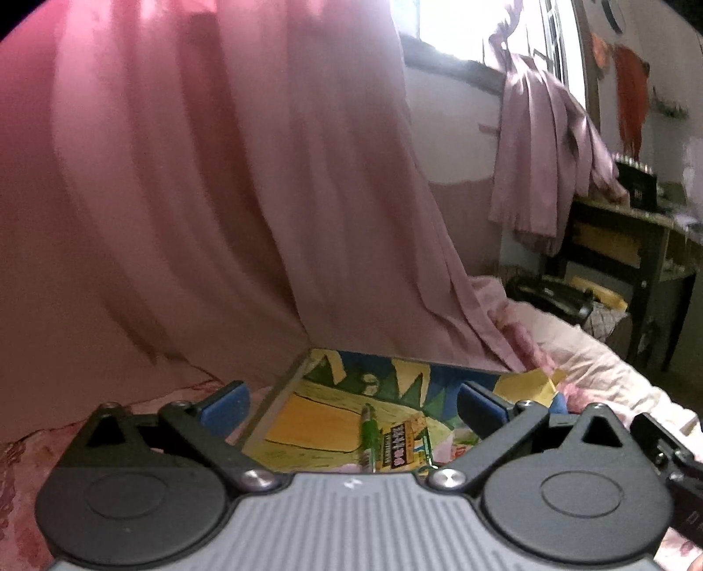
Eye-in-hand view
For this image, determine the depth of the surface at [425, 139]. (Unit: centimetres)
59.8 centimetres.
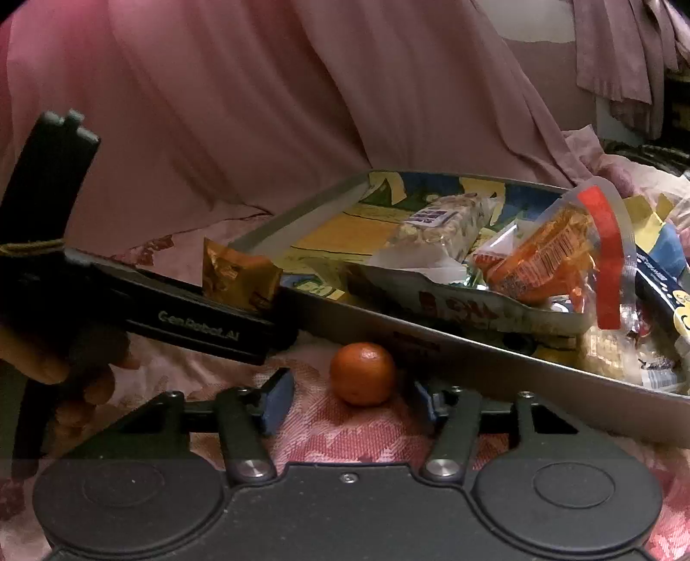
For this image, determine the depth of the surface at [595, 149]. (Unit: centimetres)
32.8 centimetres.
